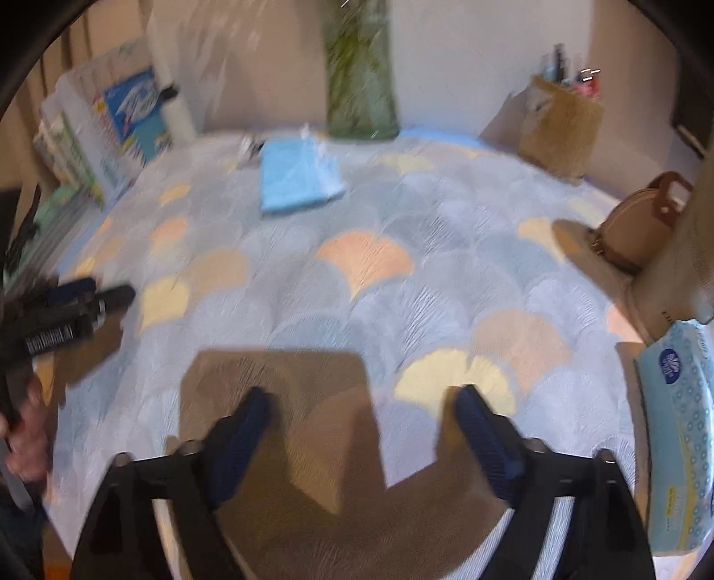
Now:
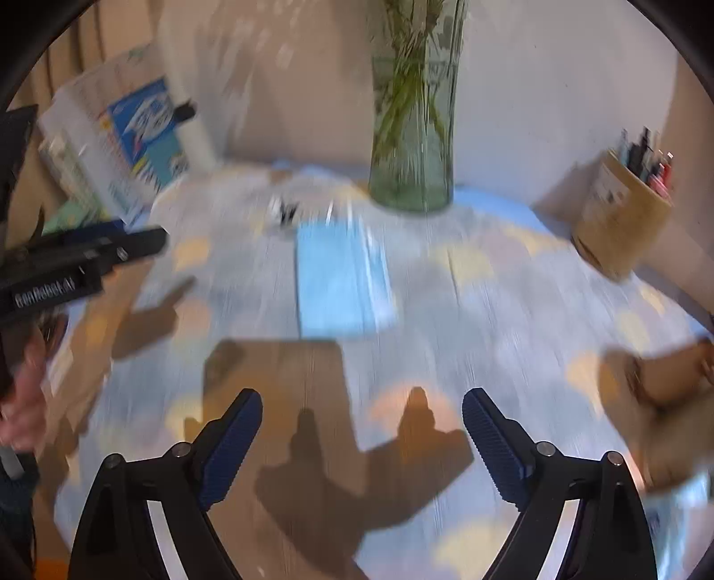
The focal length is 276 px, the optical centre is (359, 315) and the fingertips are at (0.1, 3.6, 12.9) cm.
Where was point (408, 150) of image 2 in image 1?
[355, 95]
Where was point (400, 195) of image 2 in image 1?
[353, 132]
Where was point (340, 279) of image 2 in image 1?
[295, 170]
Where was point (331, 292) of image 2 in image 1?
[288, 182]
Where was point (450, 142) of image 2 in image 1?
[391, 84]
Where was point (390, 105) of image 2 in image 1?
[337, 63]
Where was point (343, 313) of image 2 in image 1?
[298, 192]
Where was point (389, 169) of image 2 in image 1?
[342, 113]
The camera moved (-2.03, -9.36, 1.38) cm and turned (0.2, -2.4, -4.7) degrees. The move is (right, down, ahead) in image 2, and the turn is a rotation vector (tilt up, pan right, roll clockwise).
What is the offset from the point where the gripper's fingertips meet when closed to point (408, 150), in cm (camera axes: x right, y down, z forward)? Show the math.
Same point in image 1: (355, 95)
Lens distortion: too large to triangulate
Estimated depth: about 22.6 cm
Right of the camera: about 4.6 cm
Down from the camera: about -15.7 cm
From the fingertips = (right, down, depth) - fingertips = (4.6, -15.7, 22.6) - (0.1, 3.6, 12.9) = (4.5, -19.3, 9.7) cm
If I closed now, would that point be between the fingertips? no
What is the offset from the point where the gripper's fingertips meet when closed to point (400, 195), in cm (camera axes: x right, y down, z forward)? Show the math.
Same point in image 1: (353, 132)
Lens distortion: too large to triangulate
Estimated depth: about 25.5 cm
Right of the camera: about 4.1 cm
Down from the camera: about -12.0 cm
From the fingertips = (right, down, depth) - fingertips = (4.1, -12.0, 25.5) - (0.1, 3.6, 12.9) = (4.0, -15.6, 12.6) cm
If I closed now, would that point be between the fingertips? no
